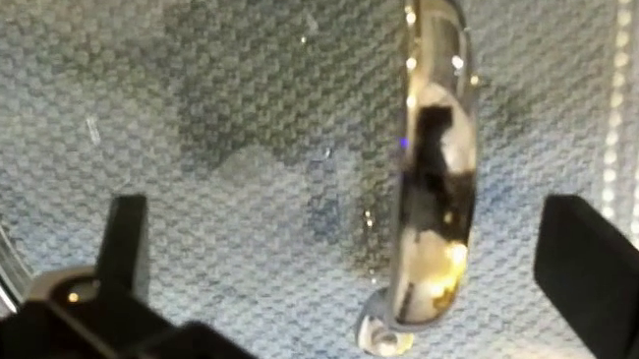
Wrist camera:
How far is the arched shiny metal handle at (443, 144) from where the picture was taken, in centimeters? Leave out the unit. 14.5
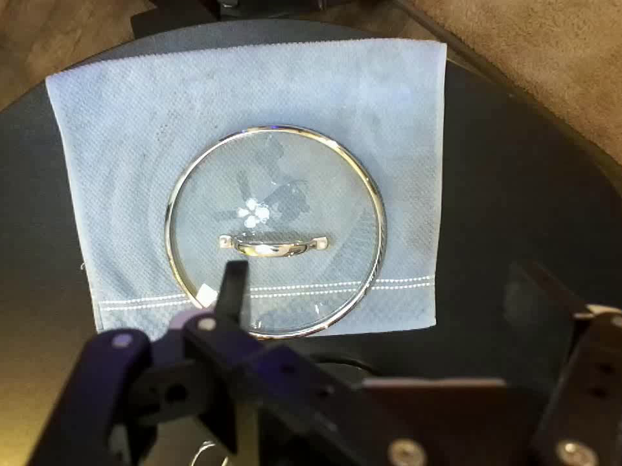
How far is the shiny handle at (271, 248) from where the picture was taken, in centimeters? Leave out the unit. 55.5
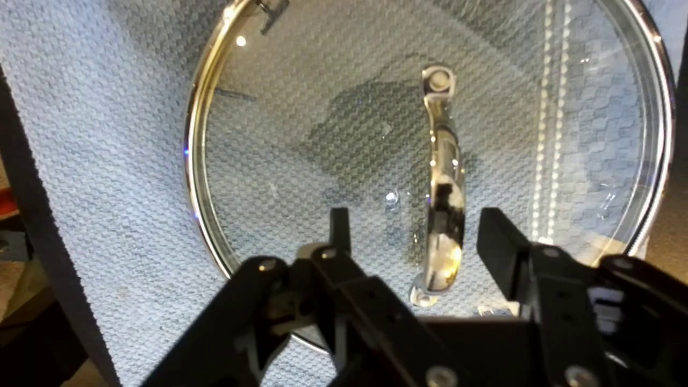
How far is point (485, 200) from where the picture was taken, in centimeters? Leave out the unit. 22.2
